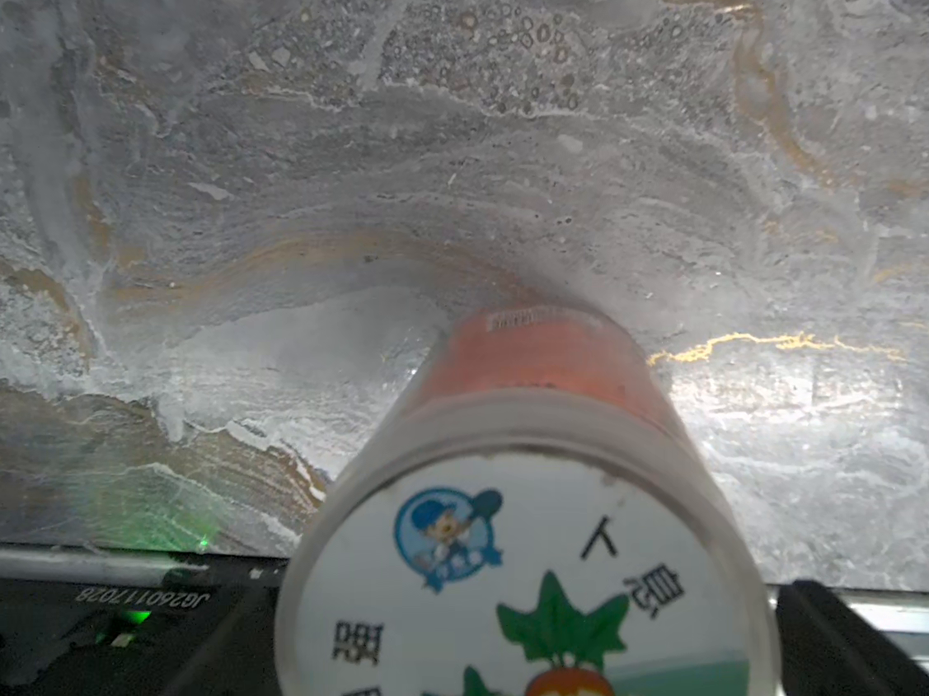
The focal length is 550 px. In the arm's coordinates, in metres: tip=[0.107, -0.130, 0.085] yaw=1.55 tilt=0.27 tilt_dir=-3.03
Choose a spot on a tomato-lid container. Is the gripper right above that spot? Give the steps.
Tomato-lid container: pixel (542, 522)
Where the gripper would land: (523, 617)
Gap right in the image ≈ 0.004 m
Gap up in the image ≈ 0.023 m
Image right, in the arm's axes = (cos(yaw), sin(yaw)) = (cos(1.55), sin(1.55)) = (0.021, 1.000)
Image up, in the arm's axes = (-sin(yaw), cos(yaw)) = (-1.000, 0.021)
Move = gap right × image right + gap up × image up = 0.004 × (0.021, 1.000) + 0.023 × (-1.000, 0.021) = (-0.023, 0.004) m
New position = tip + move = (0.107, -0.130) + (-0.023, 0.004) = (0.084, -0.126) m
Distance to move = √((-0.023)² + 0.004²) = 0.023 m
Lined up (within 0.02 m)? 0.023 ≥ 0.02, so no
